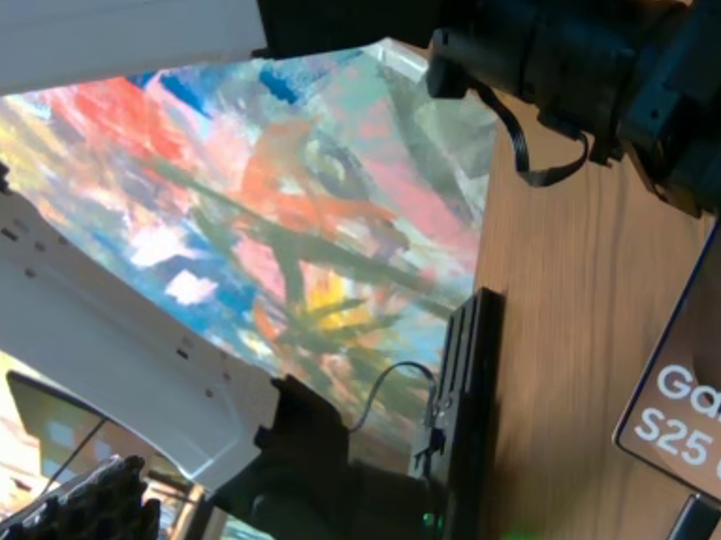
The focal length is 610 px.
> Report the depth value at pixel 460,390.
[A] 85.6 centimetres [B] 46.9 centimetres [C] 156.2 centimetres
B
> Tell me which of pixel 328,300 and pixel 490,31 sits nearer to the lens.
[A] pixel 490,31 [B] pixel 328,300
A
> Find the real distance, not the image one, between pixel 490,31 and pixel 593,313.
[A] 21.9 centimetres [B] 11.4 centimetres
A
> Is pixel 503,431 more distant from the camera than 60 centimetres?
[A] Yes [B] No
B
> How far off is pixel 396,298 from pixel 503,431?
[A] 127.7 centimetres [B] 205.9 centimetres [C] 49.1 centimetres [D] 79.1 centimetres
D
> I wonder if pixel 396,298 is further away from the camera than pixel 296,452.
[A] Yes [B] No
A
